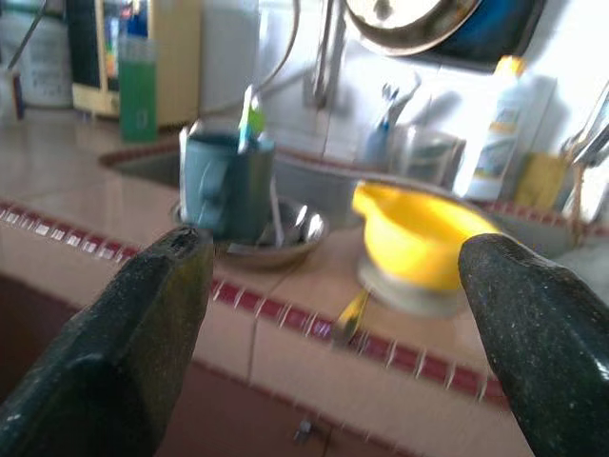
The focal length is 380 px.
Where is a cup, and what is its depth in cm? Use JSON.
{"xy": [225, 183], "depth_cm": 29.3}
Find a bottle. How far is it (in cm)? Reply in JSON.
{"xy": [487, 173], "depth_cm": 63.4}
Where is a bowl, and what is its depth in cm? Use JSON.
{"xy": [420, 243], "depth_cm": 27.3}
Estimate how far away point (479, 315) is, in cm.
9.1
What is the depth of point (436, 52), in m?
0.66
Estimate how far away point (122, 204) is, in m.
0.41
